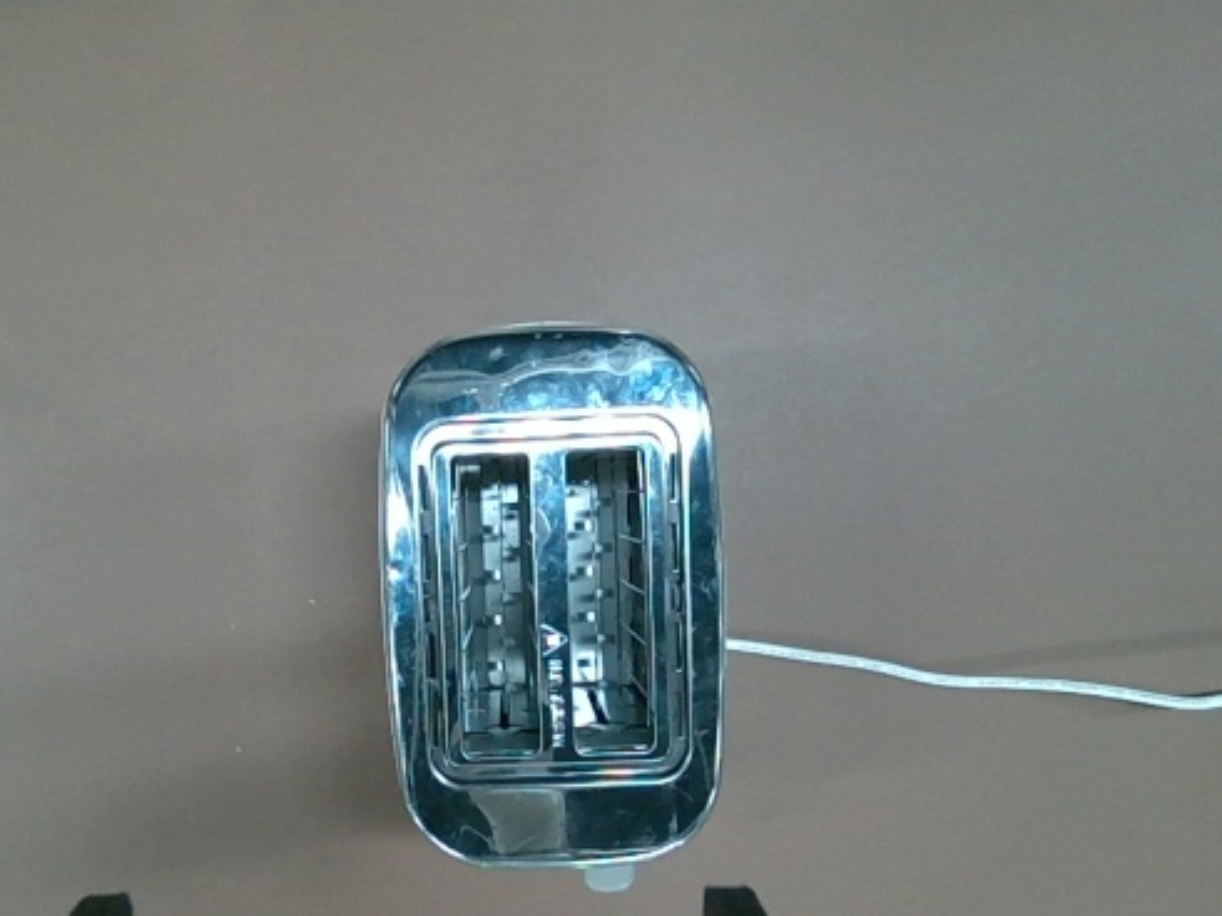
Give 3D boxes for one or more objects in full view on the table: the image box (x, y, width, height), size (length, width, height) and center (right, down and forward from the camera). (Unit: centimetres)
silver toaster: [381, 326, 343, 563]; [26.7, 15.2, 18.2]; [-3.4, 8.1, 51.8] cm

